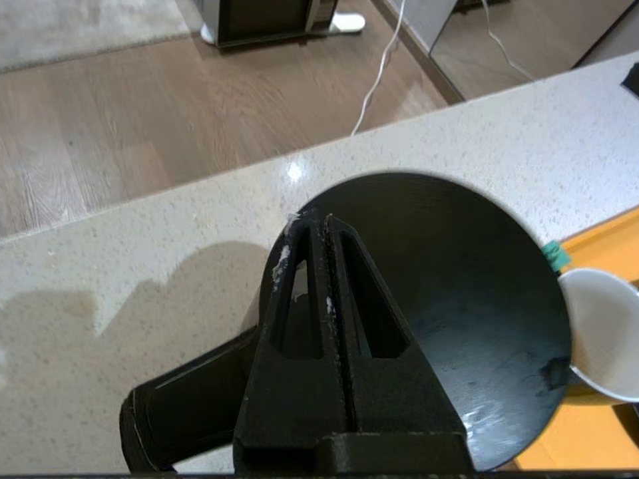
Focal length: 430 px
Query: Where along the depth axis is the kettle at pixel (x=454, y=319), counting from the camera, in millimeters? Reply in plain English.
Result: The kettle at pixel (x=454, y=319) appears at a camera distance of 148 millimeters.
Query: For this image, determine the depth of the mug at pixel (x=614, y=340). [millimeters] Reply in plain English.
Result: The mug at pixel (x=614, y=340) has a depth from the camera of 328 millimeters.
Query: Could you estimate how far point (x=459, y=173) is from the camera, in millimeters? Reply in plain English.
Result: The distance from the camera to point (x=459, y=173) is 458 millimeters.
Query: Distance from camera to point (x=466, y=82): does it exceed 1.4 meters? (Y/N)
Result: Y.
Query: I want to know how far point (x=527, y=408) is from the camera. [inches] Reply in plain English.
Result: The estimated depth of point (x=527, y=408) from the camera is 5.5 inches.
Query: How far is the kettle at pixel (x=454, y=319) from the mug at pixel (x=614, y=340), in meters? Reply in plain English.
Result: In the real scene, the kettle at pixel (x=454, y=319) and the mug at pixel (x=614, y=340) are separated by 0.250 meters, point to point.
